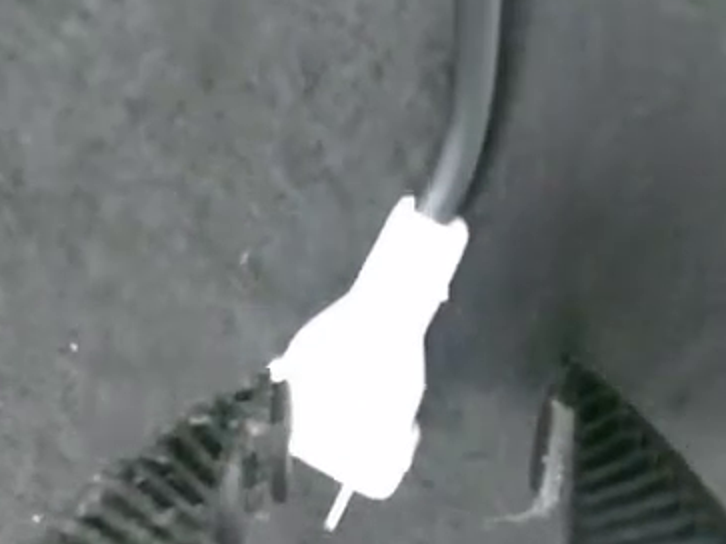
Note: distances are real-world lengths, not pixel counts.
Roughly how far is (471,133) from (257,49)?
0.026 metres

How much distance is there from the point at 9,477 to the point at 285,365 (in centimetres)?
6.2

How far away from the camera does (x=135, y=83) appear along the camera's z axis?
0.105m

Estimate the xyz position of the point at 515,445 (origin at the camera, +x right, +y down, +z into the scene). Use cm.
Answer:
(2.3, 2.6, 13.8)

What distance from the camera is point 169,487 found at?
0.102 metres

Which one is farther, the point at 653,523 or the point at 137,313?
the point at 137,313

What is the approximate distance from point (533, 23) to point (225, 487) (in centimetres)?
6.1

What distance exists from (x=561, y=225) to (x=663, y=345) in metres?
0.025

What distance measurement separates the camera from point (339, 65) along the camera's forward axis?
0.330 feet

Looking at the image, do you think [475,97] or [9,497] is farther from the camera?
[9,497]

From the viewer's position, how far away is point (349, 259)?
11.8 centimetres

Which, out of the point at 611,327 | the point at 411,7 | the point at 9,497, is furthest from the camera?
the point at 9,497

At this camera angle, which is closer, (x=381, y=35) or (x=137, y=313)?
(x=381, y=35)

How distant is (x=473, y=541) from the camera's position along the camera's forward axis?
0.155 metres

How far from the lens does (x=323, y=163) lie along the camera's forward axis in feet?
0.358

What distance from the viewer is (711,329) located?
0.120m

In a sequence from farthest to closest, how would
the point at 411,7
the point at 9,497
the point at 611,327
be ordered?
the point at 9,497, the point at 611,327, the point at 411,7

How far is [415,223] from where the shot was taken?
4.46 inches

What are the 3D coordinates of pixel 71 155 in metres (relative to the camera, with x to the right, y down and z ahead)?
(-0.036, -0.014, 0.112)

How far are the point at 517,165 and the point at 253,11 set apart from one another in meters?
0.035

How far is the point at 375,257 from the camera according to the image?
0.118m

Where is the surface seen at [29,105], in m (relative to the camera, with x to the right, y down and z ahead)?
(-0.040, -0.020, 0.108)

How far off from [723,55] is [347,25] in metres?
0.040
